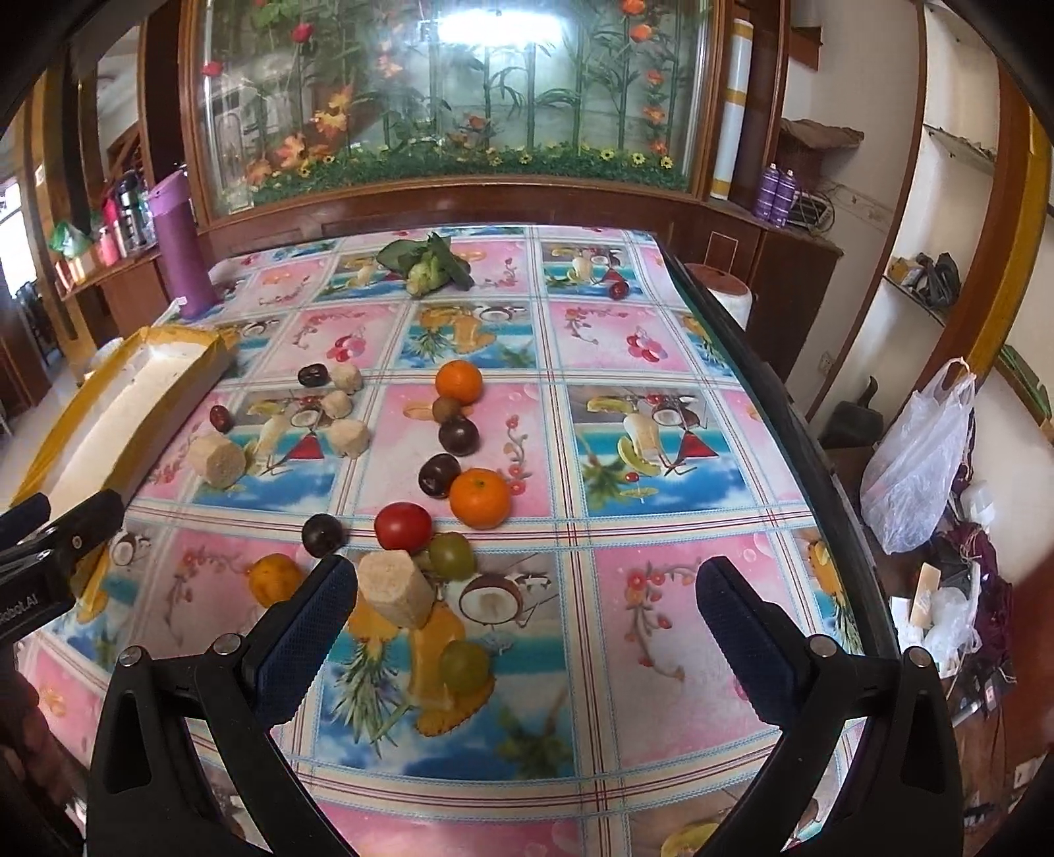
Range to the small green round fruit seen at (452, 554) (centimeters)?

20.1 centimetres

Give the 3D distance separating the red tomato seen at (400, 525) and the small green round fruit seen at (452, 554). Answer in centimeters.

3.2 centimetres

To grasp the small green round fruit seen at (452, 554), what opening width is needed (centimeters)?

2.3 centimetres

